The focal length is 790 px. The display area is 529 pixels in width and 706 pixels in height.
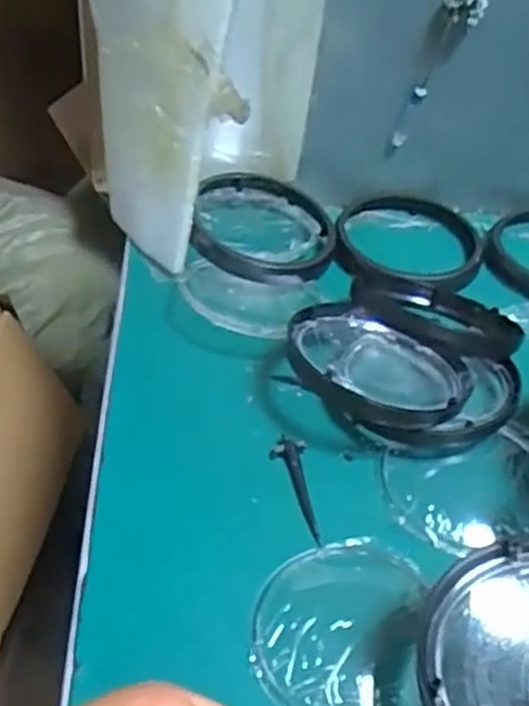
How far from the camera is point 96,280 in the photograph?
144.7 cm

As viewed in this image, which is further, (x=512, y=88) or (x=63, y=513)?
(x=63, y=513)

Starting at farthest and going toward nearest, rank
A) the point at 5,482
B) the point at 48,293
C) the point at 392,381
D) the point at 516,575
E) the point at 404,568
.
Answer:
the point at 48,293 > the point at 5,482 > the point at 392,381 > the point at 404,568 > the point at 516,575

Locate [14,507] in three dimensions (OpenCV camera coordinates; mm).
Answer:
(-344, 215, 1057)

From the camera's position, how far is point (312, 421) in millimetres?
597

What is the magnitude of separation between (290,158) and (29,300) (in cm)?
75.4

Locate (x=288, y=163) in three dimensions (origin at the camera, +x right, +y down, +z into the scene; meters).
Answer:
(0.021, -0.176, 0.769)

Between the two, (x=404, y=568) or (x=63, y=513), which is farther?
(x=63, y=513)

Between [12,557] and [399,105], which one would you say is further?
[12,557]

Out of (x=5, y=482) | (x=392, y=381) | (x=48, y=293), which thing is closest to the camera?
(x=392, y=381)

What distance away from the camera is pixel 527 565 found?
41.2 cm

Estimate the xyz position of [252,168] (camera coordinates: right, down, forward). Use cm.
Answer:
(-1.2, -16.7, 75.1)

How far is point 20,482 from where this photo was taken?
1.06 m

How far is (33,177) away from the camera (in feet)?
6.17

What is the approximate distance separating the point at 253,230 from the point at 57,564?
55.7 cm

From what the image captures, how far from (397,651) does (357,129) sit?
0.49 meters

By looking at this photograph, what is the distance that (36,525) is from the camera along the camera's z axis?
1.08 m

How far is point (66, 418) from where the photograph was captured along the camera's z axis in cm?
112.1

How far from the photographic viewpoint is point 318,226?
2.485 feet

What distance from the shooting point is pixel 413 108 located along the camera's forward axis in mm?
737

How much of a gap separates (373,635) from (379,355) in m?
0.24

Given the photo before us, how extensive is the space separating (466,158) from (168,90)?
301 millimetres

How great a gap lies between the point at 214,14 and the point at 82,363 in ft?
3.02
